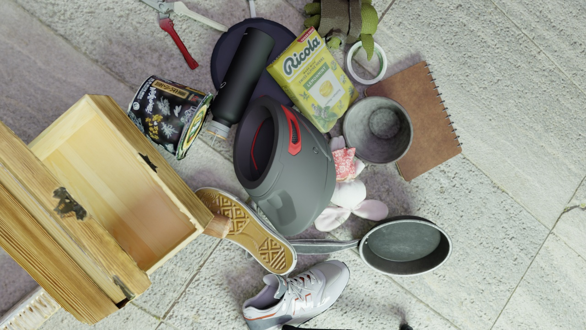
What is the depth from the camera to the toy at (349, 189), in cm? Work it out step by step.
Edge pixels: (334, 136), (334, 229)
True span across the line of sight: about 19.1 cm
Span in pixels = 229 - 136 = 93 px
Focal length: about 420 px
Distance = focal length * true span / span in pixels = 420 * 19.1 / 93 = 86.3 cm
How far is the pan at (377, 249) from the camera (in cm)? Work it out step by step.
Edge pixels: (290, 243), (452, 243)
True span across the line of sight: about 33.9 cm
Span in pixels = 452 - 290 = 162 px
Distance = focal length * true span / span in pixels = 420 * 33.9 / 162 = 87.9 cm
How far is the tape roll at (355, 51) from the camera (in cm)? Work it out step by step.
Edge pixels: (361, 41), (361, 84)
True span across the line of sight: about 9.3 cm
Span in pixels = 84 - 41 = 43 px
Distance = focal length * true span / span in pixels = 420 * 9.3 / 43 = 90.8 cm
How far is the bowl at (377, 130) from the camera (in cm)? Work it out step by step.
Edge pixels: (342, 130), (413, 130)
True span across the line of sight: about 14.7 cm
Span in pixels = 413 - 342 = 71 px
Distance = focal length * true span / span in pixels = 420 * 14.7 / 71 = 87.0 cm
